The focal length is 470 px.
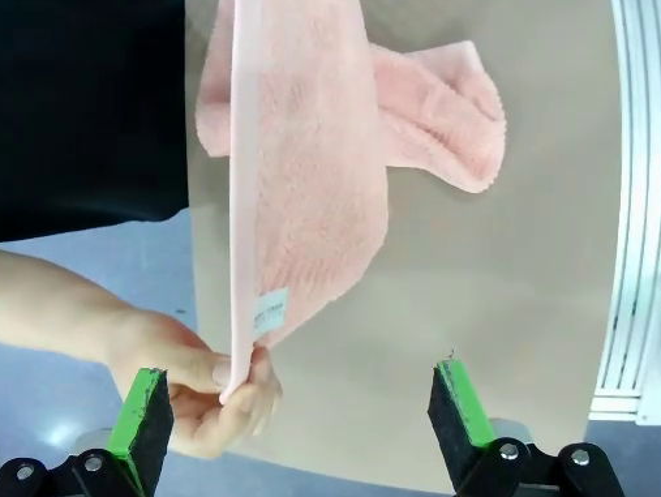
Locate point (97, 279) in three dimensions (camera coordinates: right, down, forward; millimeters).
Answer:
(-1050, 143, 1953)

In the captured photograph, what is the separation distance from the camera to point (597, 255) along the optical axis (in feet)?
1.73

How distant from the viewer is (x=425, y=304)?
61.0 cm

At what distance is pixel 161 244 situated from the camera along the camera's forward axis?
1802 millimetres

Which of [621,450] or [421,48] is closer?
[421,48]

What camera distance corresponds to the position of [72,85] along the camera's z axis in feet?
1.57

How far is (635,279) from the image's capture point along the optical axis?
0.64 m

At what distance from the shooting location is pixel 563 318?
55.6 centimetres

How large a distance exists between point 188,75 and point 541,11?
50.4 centimetres

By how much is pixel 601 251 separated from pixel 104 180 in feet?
2.11

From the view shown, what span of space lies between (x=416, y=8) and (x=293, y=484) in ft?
6.09

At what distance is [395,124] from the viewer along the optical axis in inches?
21.22

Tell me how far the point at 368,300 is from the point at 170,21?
0.51m

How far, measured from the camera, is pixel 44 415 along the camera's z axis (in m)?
2.29

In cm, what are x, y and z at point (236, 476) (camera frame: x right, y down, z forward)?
(-40.8, 102.1, 191.6)

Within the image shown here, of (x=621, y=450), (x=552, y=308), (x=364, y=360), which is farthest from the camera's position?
(x=621, y=450)
